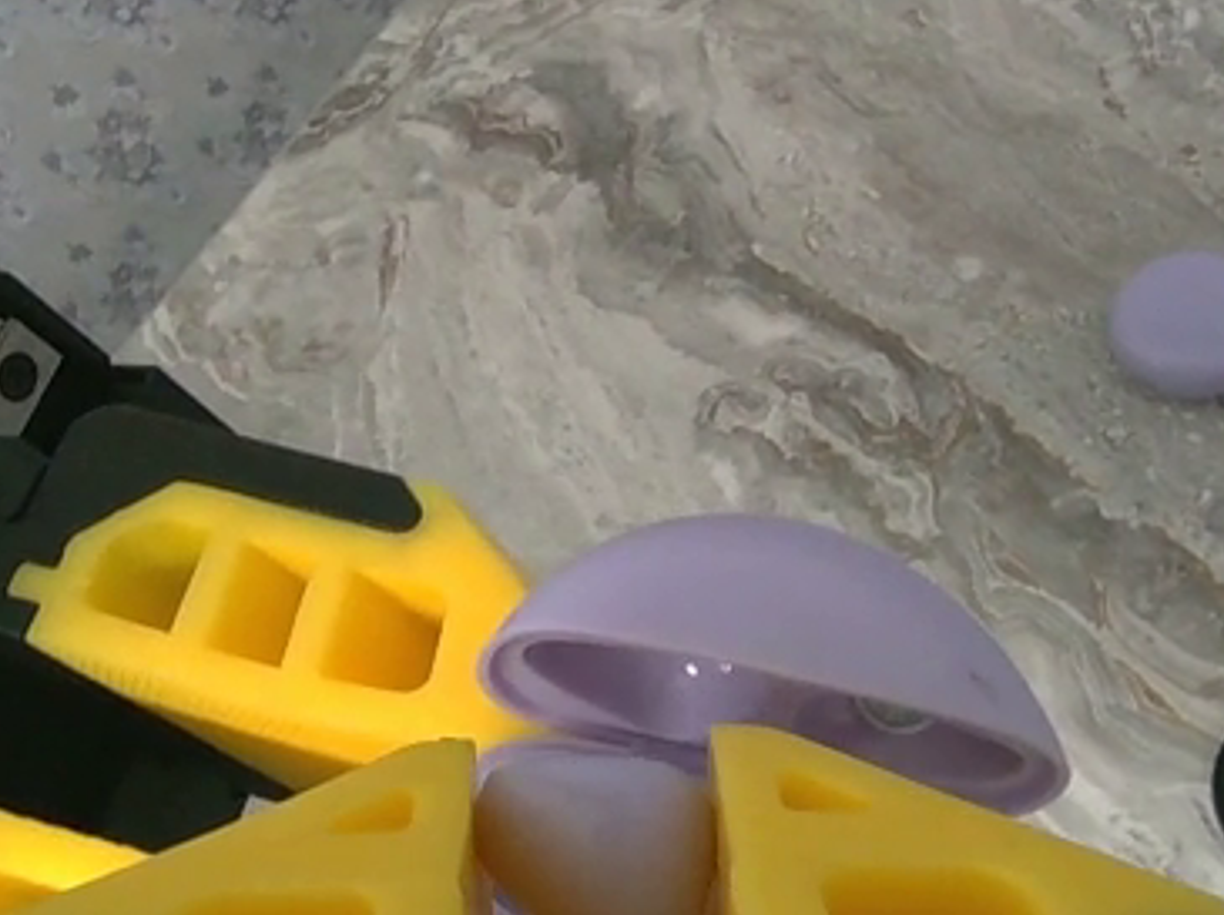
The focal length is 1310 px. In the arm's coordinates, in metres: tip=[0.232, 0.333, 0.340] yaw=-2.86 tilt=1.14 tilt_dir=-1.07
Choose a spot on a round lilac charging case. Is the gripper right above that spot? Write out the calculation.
Round lilac charging case: at (692, 625)
Spot straight below the gripper: (597, 800)
Error right in the picture ~ 0.010 m
Error up in the picture ~ 0.009 m
Picture right, in the arm's axes = (cos(yaw), sin(yaw)) = (cos(-2.86), sin(-2.86)) = (-0.961, -0.278)
Picture up, in the arm's axes = (-sin(yaw), cos(yaw)) = (0.278, -0.961)
Move = error right * picture right + error up * picture up = 0.010 * (-0.961, -0.278) + 0.009 * (0.278, -0.961) = (-0.007, -0.011) m
New position = tip + move = (0.232, 0.333) + (-0.007, -0.011) = (0.225, 0.322) m
Distance to move = sqrt((-0.007)**2 + (-0.011)**2) = 0.013 m
Lined up (within 0.02 m)? 0.013 < 0.02, so yes
